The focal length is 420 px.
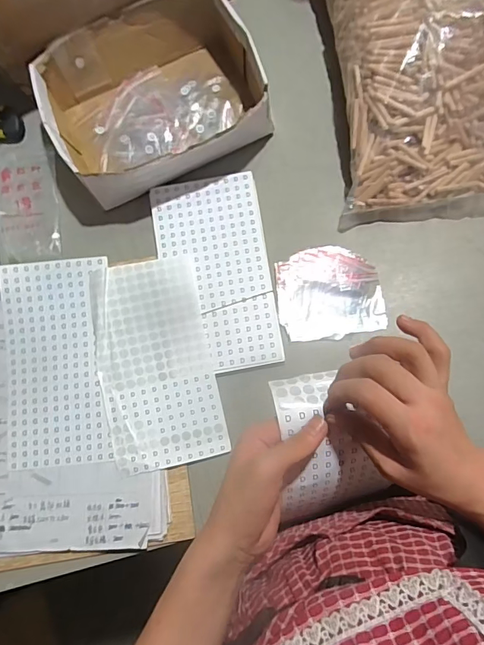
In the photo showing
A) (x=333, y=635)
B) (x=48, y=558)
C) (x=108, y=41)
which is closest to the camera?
(x=333, y=635)

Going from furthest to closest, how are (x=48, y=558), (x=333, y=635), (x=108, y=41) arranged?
(x=108, y=41) > (x=48, y=558) > (x=333, y=635)

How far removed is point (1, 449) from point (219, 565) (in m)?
0.31

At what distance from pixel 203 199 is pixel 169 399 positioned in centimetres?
24.4

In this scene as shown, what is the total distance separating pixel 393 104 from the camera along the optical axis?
1.574 feet

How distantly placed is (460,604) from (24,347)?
0.50 meters

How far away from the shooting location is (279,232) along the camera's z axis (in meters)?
0.52

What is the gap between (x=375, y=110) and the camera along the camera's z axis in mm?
491

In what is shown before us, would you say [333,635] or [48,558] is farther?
[48,558]

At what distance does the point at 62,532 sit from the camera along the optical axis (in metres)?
0.46

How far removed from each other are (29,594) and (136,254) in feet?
3.36

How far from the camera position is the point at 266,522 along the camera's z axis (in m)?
0.31

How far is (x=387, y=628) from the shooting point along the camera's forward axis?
209mm

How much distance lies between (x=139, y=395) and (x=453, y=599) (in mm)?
368

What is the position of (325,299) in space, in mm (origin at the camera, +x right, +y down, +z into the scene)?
(100, -21, 487)

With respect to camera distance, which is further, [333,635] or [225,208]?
[225,208]

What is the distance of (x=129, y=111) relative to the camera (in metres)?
0.60

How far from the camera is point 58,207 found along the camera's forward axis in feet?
1.88

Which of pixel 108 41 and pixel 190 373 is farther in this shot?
pixel 108 41

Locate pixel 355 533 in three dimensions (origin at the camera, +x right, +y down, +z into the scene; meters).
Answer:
(0.097, 0.180, 0.328)

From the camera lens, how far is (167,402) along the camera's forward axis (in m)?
0.48

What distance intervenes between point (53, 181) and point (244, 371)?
33.5cm

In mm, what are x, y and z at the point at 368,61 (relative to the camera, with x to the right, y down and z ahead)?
(143, -277, 496)
